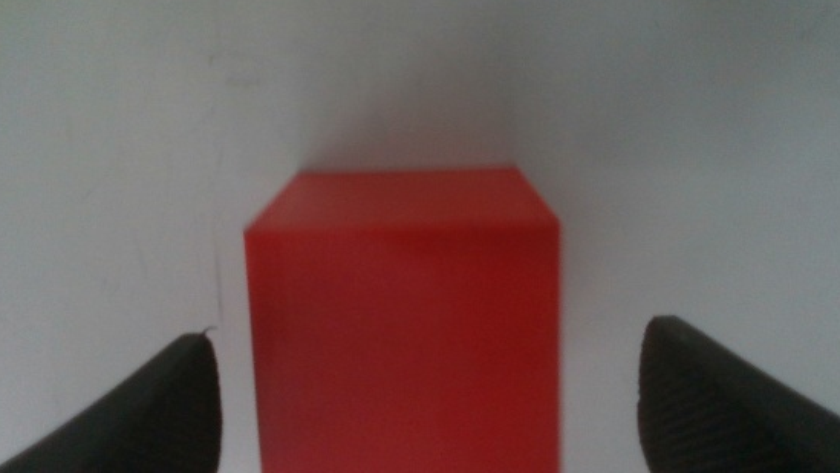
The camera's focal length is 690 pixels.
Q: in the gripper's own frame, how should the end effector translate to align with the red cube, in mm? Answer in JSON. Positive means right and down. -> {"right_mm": -6, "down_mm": -9}
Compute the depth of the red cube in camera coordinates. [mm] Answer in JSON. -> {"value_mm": 115}
